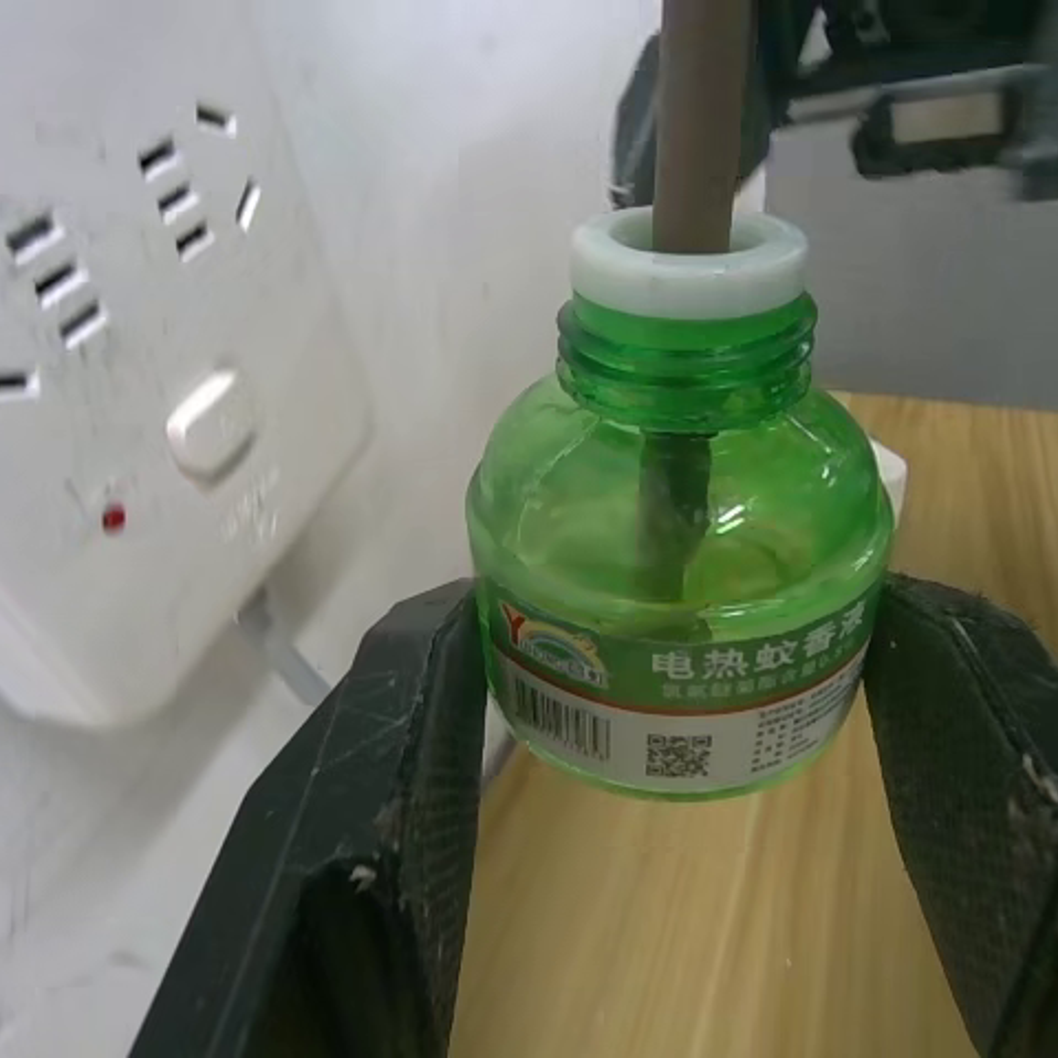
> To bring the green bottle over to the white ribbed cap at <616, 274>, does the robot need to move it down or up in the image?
up
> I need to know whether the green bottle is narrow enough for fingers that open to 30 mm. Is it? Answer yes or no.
no
